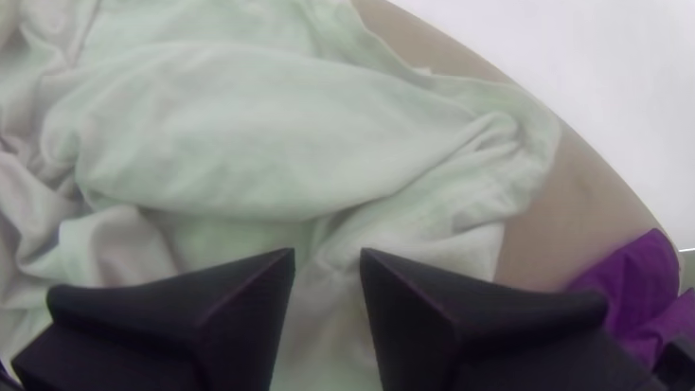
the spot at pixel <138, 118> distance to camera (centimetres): 10.0
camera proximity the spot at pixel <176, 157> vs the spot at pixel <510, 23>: spot at pixel <176, 157>
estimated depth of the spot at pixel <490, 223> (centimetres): 12.9
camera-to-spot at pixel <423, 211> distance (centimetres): 12.4
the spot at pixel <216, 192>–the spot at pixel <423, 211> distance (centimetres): 7.7
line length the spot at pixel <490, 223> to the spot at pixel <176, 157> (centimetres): 12.6
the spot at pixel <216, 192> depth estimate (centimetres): 10.7
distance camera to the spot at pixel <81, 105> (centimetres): 9.8
